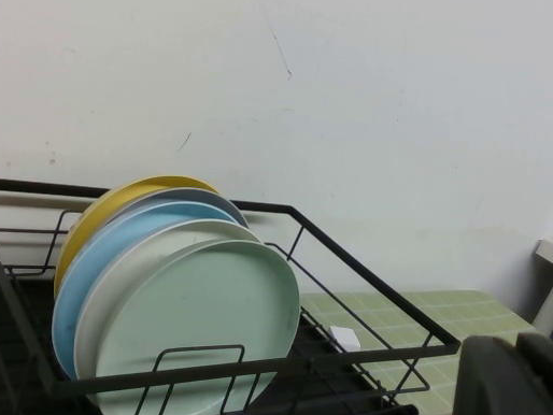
Q1. Could you check if the point at (175, 45) is closer to the camera than 50 inches?
A1. Yes.

Q2. please estimate depth for the point at (255, 82)
(Unit: inches)
A2. 28.2

Q3. what is distance of the point at (125, 253) to the camera
(Unit: inches)
A3. 18.6

Q4. Find the depth of the point at (110, 269). (Unit: inches)
A4. 18.5

Q5. Estimate the camera's range to the point at (46, 311). (Unit: inches)
A5. 24.4

Q6. What depth would a depth sensor at the camera report for the point at (491, 409), in inches?
A6. 3.5

Q7. How far from the camera would you say the point at (165, 20) is, in inches?
A7. 24.6

Q8. How far off is the point at (125, 253) from the point at (110, 269), in inches?
A8. 0.6

